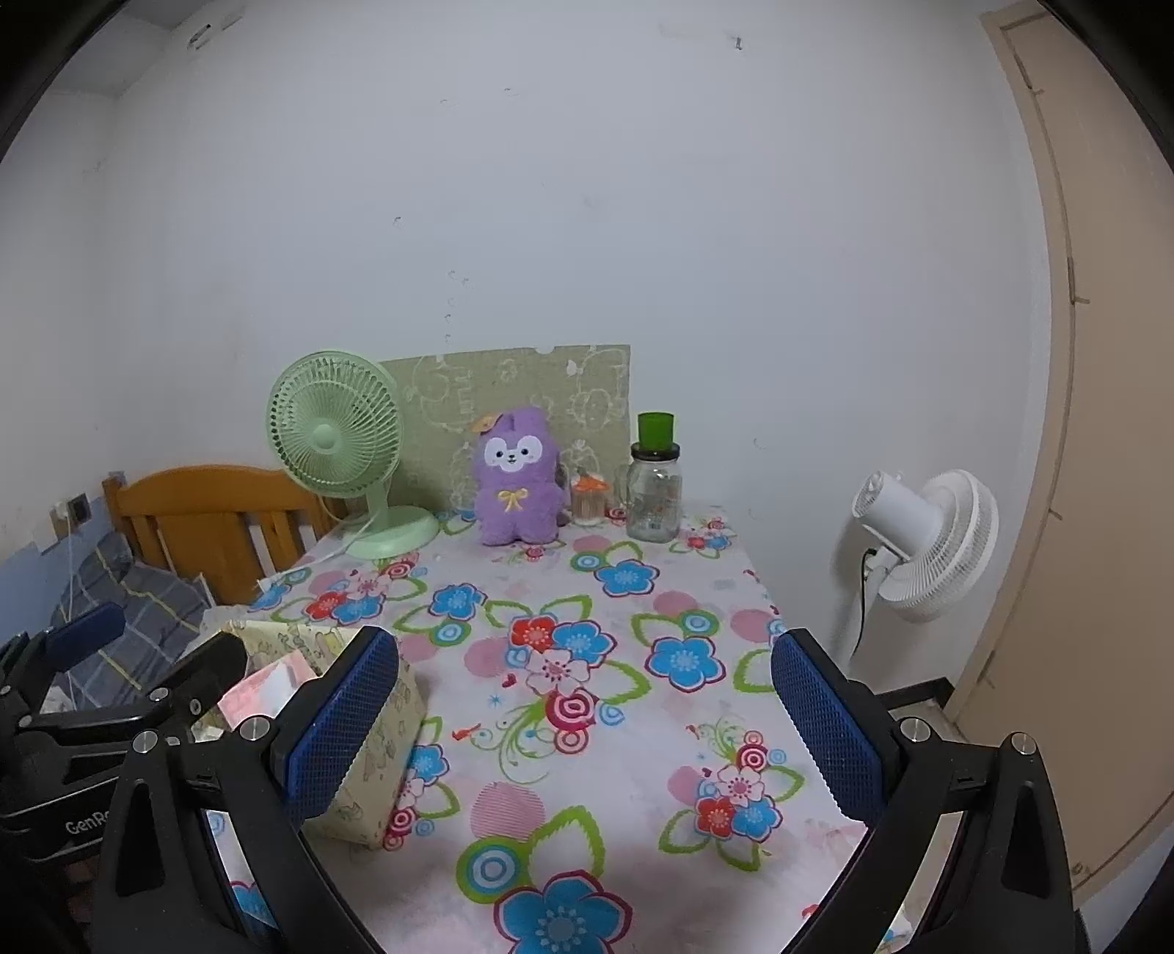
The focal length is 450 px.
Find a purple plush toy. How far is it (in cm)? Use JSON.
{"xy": [515, 459], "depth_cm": 68.3}
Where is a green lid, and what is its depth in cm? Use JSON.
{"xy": [654, 425], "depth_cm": 62.2}
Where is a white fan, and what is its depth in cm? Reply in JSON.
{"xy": [939, 534], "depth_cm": 58.5}
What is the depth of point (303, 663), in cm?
31.2
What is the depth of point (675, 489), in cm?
65.5
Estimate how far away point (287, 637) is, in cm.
33.2
